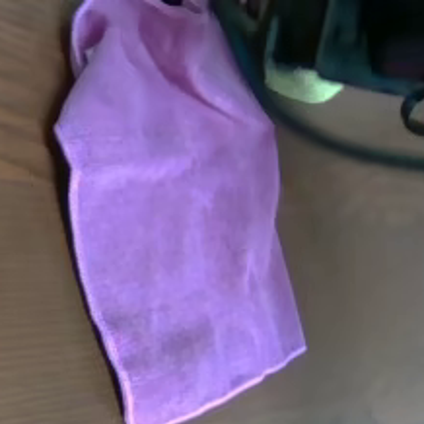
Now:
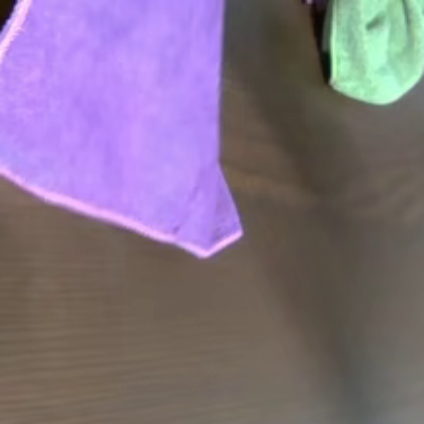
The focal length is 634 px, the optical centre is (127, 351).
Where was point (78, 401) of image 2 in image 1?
[14, 402]
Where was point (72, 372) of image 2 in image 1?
[7, 373]
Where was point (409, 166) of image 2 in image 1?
[343, 163]
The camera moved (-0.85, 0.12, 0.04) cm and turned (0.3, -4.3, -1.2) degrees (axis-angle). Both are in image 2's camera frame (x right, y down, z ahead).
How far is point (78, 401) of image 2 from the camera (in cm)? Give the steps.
In image 1: (14, 402)
Lens distortion: small
Corrected for the turn = (14, 402) rotated by (-0.3, 4.3, 1.2) degrees = (61, 403)
Disparity in x = 61 - 78 = -17 px
Pixels from centre = 61 - 127 = -66 px
Depth = (focal length · move right - pixels from centre · move ahead) / disparity = (634 · (-0.85) - (-66) · 0.04) / (-17) = (-538.9 - (-2.64)) / (-17) = -536.26 / (-17) = 31.5 cm
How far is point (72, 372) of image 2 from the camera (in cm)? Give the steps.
In image 1: (7, 373)
Lens distortion: small
Corrected for the turn = (7, 373) rotated by (-0.3, 4.3, 1.2) degrees = (55, 374)
Disparity in x = 55 - 72 = -17 px
Pixels from centre = 55 - 127 = -72 px
Depth = (focal length · move right - pixels from centre · move ahead) / disparity = (634 · (-0.85) - (-72) · 0.04) / (-17) = (-538.9 - (-2.88)) / (-17) = -536.02 / (-17) = 31.5 cm
